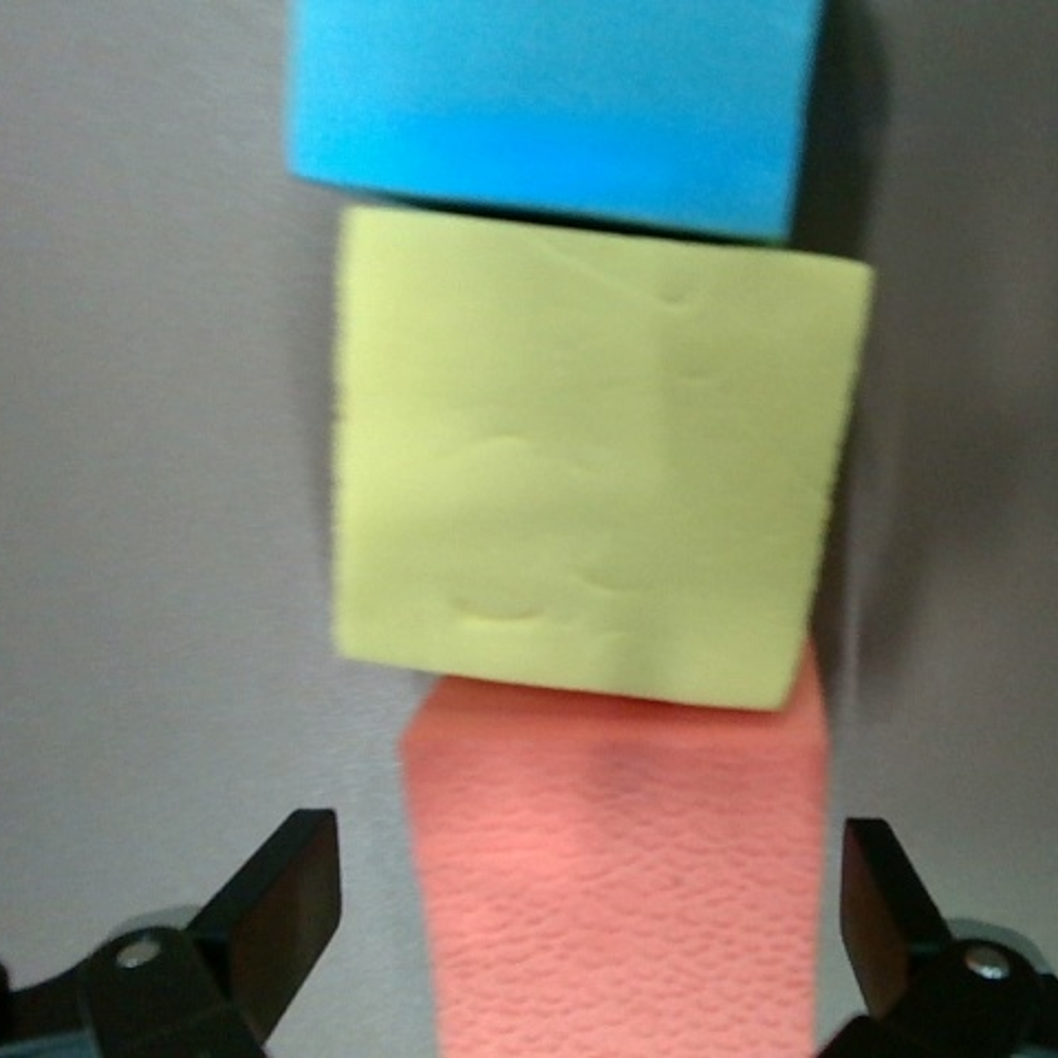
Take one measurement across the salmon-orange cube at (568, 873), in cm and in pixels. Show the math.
Actual size ≈ 5.6 cm
Edge pixels: (421, 889), (822, 848)
Size in the image = √((822 - 421)² + (889 - 848)²) = 403 px
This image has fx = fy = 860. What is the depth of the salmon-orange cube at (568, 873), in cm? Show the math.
Depth = focal length · actual size / size in the image = 860 · 5.6 / 403 = 12.0 cm
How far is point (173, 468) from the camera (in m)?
0.165
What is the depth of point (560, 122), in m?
0.095
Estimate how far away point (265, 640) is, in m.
0.175
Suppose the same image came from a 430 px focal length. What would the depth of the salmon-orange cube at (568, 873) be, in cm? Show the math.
Depth = focal length · actual size / size in the image = 430 · 5.6 / 403 = 6.0 cm
